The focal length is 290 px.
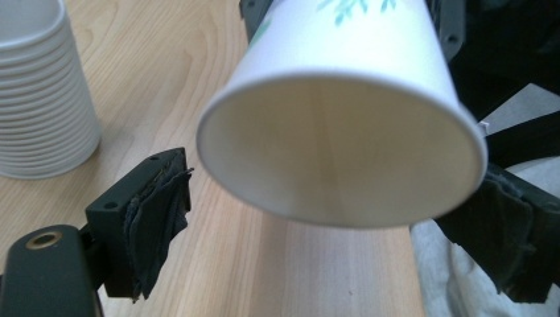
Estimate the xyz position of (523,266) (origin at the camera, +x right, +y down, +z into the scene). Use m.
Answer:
(0.056, 0.025, 0.066)

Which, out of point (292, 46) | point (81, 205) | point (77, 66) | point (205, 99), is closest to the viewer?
point (292, 46)

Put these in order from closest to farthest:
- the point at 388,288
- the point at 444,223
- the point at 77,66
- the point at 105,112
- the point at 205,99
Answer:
1. the point at 444,223
2. the point at 77,66
3. the point at 388,288
4. the point at 105,112
5. the point at 205,99

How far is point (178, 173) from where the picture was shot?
3.51 inches

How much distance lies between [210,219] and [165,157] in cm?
13.7

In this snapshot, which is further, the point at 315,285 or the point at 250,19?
the point at 315,285

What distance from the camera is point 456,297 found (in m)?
0.231

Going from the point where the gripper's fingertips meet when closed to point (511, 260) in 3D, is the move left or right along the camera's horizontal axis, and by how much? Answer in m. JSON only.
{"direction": "right", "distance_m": 0.045}

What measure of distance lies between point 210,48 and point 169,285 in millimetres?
265

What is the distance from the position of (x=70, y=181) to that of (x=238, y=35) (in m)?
0.264

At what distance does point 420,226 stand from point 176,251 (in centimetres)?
22.2

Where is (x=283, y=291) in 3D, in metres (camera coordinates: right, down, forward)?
(0.002, 0.092, 0.199)

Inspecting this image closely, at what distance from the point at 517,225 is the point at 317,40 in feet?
0.205

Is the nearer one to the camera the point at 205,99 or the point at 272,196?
the point at 272,196

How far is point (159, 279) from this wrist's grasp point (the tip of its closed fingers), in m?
0.135

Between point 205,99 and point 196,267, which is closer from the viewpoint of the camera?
point 196,267

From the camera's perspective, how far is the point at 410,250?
0.817 feet

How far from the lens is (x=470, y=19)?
22.5 cm

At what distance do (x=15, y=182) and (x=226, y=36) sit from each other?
0.268m

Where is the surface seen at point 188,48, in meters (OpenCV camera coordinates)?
(-0.105, -0.127, 0.328)

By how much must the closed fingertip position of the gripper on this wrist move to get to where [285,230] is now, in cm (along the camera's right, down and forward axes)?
(-0.5, 5.5, 11.6)

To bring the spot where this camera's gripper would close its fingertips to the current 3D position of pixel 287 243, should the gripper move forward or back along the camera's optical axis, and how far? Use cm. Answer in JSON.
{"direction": "forward", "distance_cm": 11.0}

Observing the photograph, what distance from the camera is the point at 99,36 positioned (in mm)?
297

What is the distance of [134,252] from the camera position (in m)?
0.067

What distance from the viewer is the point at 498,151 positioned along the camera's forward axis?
0.355 m

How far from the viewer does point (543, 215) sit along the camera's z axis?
0.061 meters

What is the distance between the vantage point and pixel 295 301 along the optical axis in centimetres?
19.8
